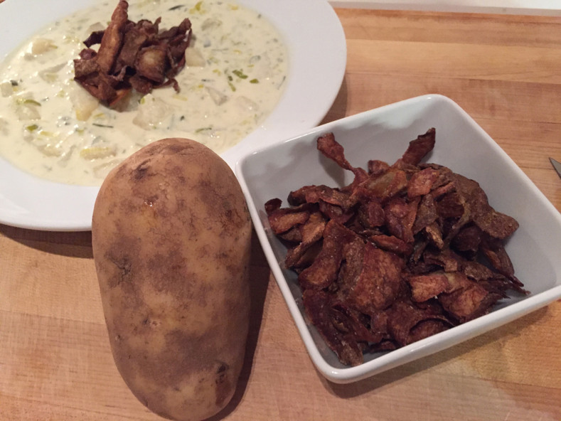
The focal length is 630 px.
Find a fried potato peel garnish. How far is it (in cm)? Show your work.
Position in the image: (393, 252)
Edge pixels: (289, 249), (506, 254)
Span in pixels = √((506 - 289)² + (254 - 249)²) = 217 px
Physical span ≈ 9.8 cm
Distance = focal length · physical span / span in pixels = 630 · 9.8 / 217 = 28.5 cm
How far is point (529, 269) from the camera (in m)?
0.29
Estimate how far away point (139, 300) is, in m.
0.27
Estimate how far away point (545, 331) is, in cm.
31.1
